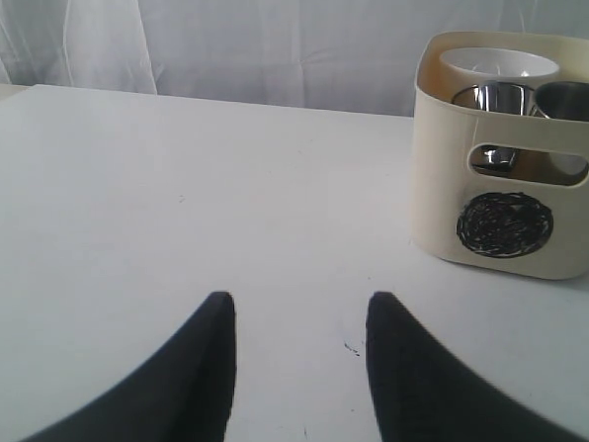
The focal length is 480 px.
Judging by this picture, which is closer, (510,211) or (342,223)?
(510,211)

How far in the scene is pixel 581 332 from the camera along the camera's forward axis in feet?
1.27

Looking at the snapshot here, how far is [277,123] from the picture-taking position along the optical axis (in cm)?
72.9

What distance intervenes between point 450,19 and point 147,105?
496 millimetres

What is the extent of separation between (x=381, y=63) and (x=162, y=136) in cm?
36.6

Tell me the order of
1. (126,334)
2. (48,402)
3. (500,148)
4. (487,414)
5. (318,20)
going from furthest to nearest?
(318,20), (500,148), (126,334), (48,402), (487,414)

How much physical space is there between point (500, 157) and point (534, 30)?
0.36 meters

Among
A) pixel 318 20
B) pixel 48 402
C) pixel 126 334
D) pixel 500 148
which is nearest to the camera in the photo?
pixel 48 402

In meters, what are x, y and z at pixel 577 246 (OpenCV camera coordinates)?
(0.236, 0.021, 0.411)

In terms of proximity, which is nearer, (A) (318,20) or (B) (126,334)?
(B) (126,334)

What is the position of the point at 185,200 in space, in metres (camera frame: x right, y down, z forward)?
(-0.123, -0.023, 0.547)

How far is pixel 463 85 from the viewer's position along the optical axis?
0.53 m

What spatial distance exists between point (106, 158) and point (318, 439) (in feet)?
1.54

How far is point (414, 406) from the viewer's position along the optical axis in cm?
8.5

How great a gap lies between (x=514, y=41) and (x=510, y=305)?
34.8 centimetres

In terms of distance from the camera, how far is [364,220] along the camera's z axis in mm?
517

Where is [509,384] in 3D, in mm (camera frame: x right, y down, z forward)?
(146, 111, 341)

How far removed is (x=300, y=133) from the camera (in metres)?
0.70

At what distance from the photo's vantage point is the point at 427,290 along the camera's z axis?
0.42 metres

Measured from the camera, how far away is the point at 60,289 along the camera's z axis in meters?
0.42

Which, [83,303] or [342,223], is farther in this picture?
[342,223]

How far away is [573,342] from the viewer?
0.38m

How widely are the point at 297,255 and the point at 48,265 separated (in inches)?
8.93
